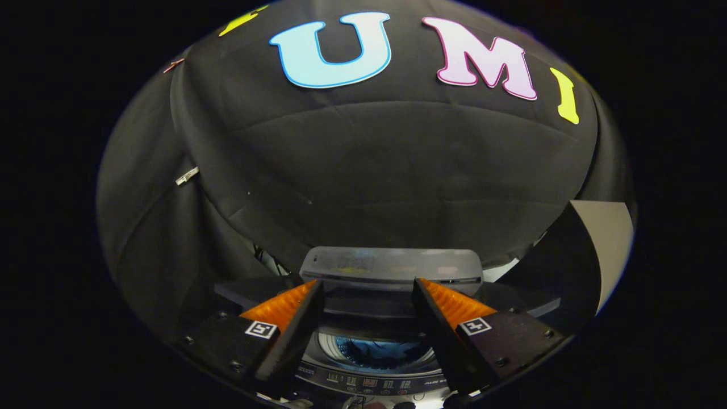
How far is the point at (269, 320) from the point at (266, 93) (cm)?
57.8 cm
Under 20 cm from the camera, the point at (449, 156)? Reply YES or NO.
NO
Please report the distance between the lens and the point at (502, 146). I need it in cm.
43.4 cm
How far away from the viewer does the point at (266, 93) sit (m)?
0.357 m
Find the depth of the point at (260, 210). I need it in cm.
67.6 cm
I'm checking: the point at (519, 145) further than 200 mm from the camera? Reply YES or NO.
YES
